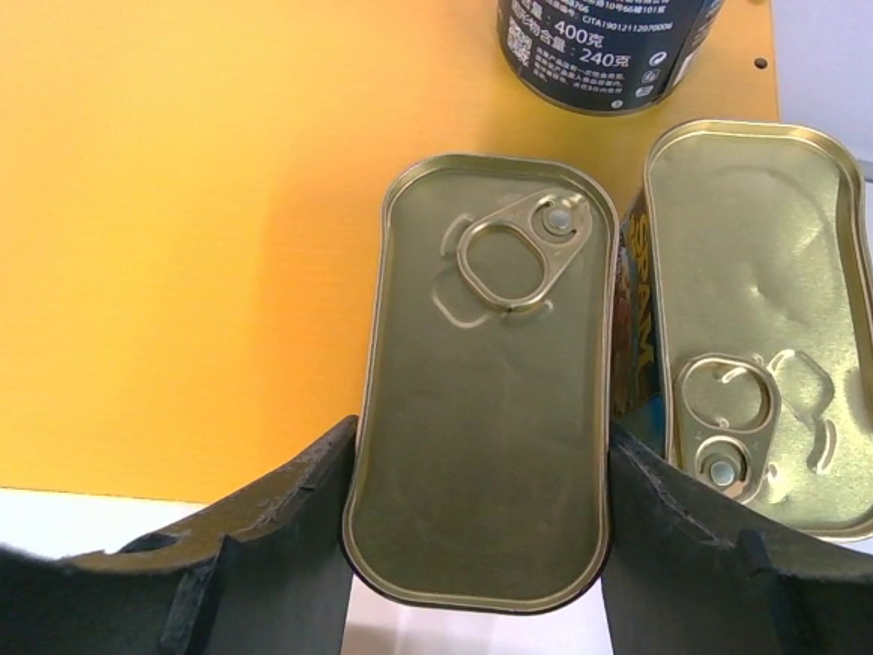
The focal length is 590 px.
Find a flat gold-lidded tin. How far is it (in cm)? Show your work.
Pixel: (489, 376)
Edge pixels: (469, 609), (504, 158)
Size in pixels = √((504 − 469)² + (609 − 158)²) = 452 px
Physical size ≈ 9.3 cm
Depth = focal length × physical size / size in pixels = 590 × 9.3 / 452 = 12.1 cm
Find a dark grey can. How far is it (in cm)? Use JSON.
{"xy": [601, 45], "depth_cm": 17.4}
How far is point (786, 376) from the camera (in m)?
0.132
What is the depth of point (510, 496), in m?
0.113
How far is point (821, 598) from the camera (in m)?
0.047
